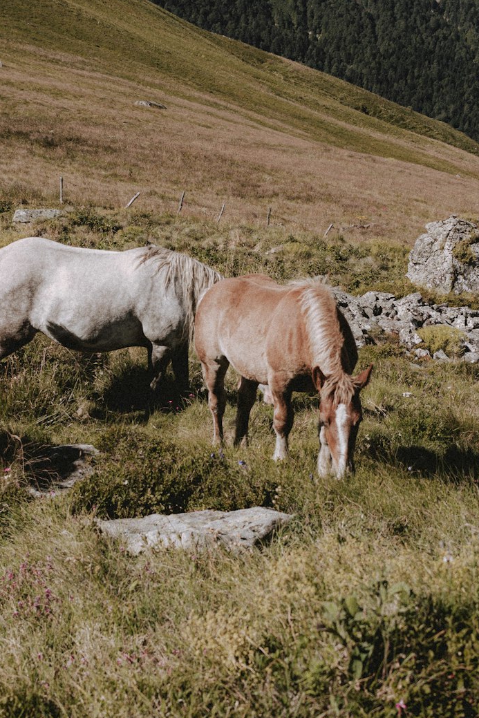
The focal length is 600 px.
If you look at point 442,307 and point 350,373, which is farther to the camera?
point 442,307

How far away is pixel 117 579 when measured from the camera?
4.81m

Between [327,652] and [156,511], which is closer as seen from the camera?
[327,652]

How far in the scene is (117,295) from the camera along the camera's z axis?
9488 mm

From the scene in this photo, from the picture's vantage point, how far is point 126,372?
1094cm

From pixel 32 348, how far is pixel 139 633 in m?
7.57

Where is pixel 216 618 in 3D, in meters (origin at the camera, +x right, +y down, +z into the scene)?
(-0.14, 1.53, 3.67)

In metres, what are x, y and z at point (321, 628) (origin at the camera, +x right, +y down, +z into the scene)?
(0.43, 1.41, 3.26)

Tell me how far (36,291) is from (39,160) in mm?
32254

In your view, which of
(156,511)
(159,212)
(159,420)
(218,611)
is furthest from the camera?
(159,212)

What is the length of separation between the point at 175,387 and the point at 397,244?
20.2m

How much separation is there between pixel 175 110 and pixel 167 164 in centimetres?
2830

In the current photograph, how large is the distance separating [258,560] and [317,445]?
3444 mm

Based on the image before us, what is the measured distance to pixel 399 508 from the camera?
18.6 feet

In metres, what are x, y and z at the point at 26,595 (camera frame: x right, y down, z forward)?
(-1.69, 1.86, 4.82)

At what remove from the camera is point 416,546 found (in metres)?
4.80

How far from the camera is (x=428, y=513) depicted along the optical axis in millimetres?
5549

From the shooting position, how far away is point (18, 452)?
7334mm

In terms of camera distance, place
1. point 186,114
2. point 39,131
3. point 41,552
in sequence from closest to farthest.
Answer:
point 41,552 < point 39,131 < point 186,114

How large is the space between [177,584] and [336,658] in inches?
66.8

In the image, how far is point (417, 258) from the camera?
2344 cm

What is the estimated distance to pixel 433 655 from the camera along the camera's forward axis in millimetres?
3122

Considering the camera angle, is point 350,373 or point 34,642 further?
point 350,373
